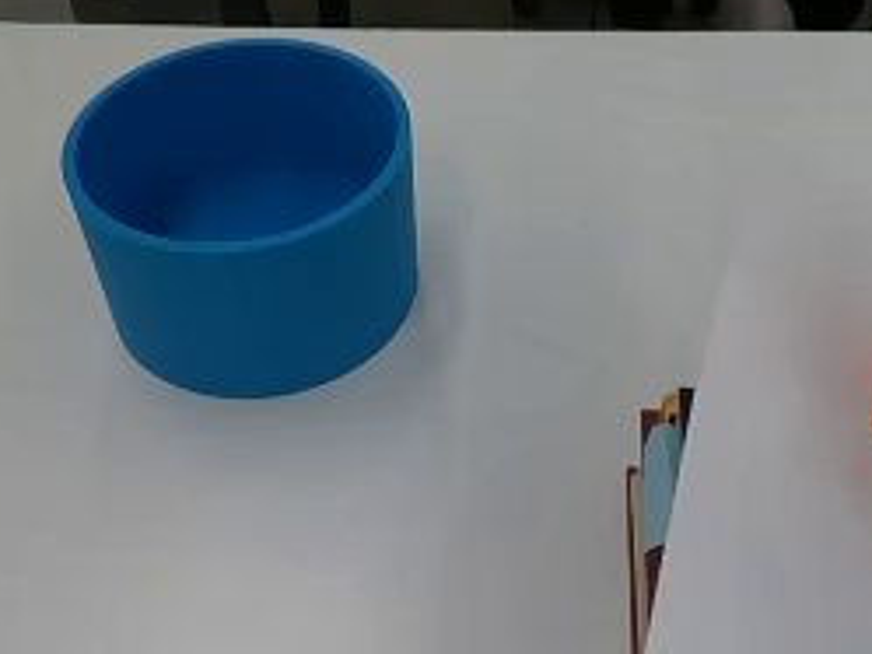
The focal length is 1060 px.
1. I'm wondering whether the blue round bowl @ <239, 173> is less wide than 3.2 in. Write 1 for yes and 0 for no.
0
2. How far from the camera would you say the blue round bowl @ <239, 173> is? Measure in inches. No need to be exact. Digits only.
24
